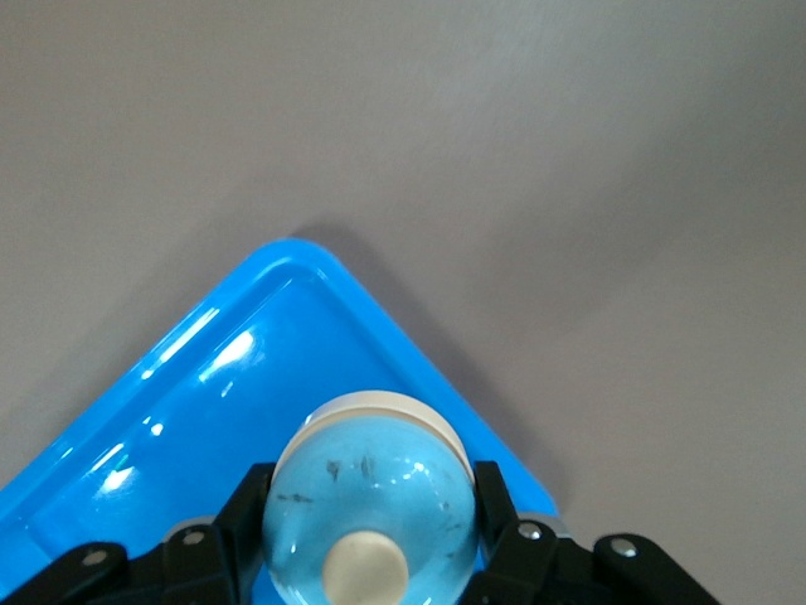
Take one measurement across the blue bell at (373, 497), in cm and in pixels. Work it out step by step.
Real span ≈ 5.4 cm
Endpoints: (267, 497), (474, 497)
Apparent span = 474 - 267 = 207 px
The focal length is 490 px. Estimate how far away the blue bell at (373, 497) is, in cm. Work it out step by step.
Depth = focal length × real span / apparent span = 490 × 5.4 / 207 = 12.8 cm
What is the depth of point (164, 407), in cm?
32.6
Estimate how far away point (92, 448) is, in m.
0.307
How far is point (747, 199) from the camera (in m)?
0.303
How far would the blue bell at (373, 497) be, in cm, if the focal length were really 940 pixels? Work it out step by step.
Depth = focal length × real span / apparent span = 940 × 5.4 / 207 = 24.5 cm
